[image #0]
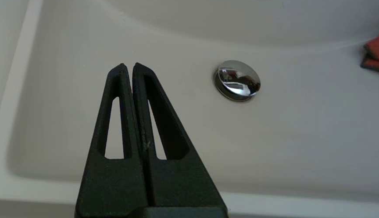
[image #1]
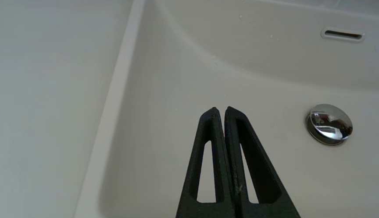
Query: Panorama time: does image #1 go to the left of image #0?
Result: yes
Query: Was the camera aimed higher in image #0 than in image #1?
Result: no
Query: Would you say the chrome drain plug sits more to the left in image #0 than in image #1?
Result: yes
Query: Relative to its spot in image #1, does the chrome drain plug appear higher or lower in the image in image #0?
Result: higher
